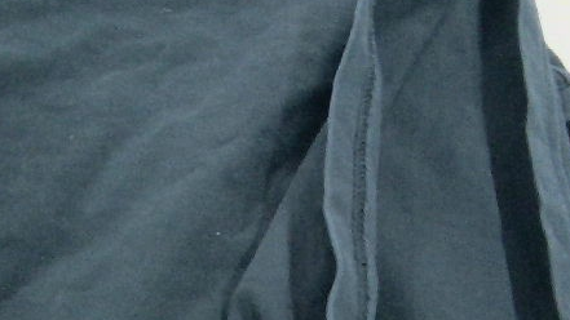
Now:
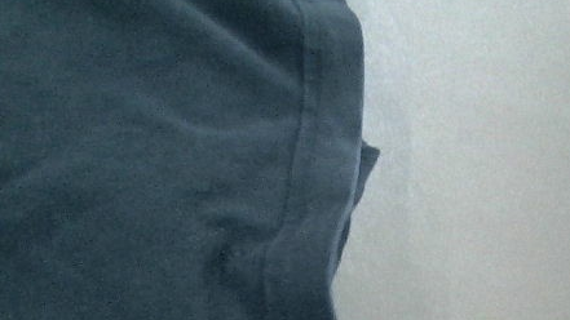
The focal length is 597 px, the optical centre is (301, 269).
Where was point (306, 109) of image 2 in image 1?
out of view
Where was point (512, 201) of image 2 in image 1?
out of view
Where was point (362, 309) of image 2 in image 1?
out of view
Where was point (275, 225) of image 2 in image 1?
out of view
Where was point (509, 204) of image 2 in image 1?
out of view
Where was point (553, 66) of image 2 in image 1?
out of view
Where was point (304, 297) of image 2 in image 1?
out of view
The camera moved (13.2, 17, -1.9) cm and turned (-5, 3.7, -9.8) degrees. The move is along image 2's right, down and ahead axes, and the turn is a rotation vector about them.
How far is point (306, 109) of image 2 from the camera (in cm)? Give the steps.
Same point in image 1: out of view, so can't triangulate
Depth by eye ≈ 21.1 cm
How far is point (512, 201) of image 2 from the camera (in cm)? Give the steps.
Same point in image 1: out of view, so can't triangulate
Depth by eye ≈ 24.7 cm
